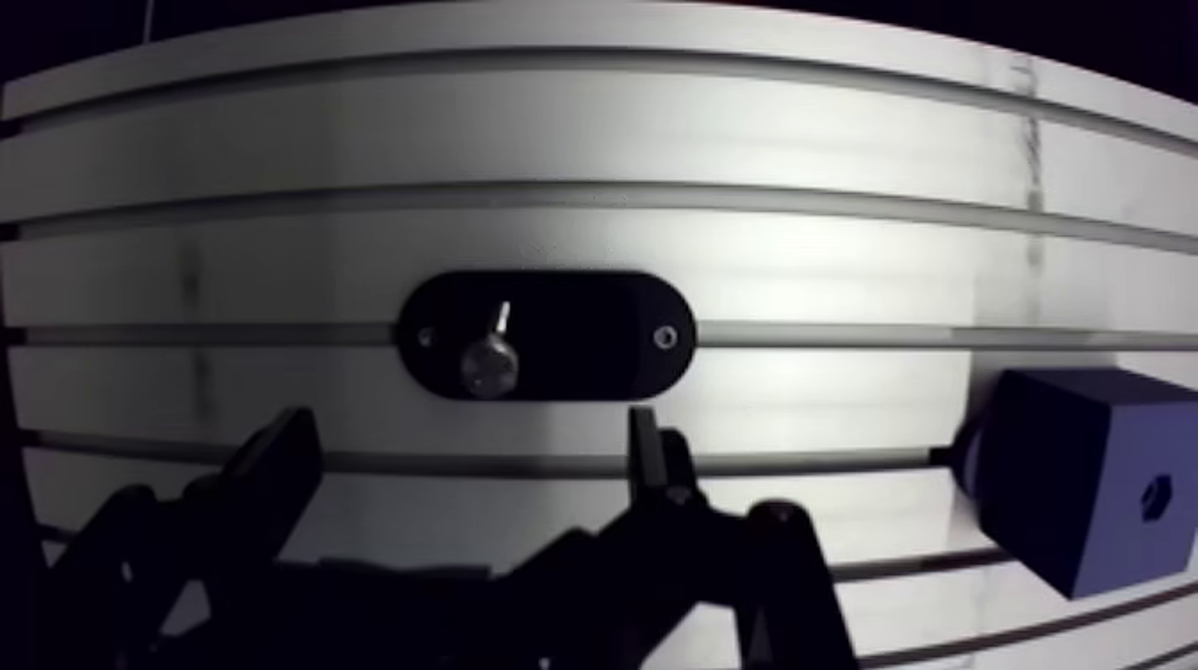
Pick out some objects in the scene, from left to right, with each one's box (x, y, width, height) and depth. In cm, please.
- black oval plate: [392, 271, 303, 130]; 23.2 cm
- silver metal bolt: [460, 301, 59, 98]; 19.2 cm
- purple cube block: [963, 369, 235, 228]; 19.0 cm

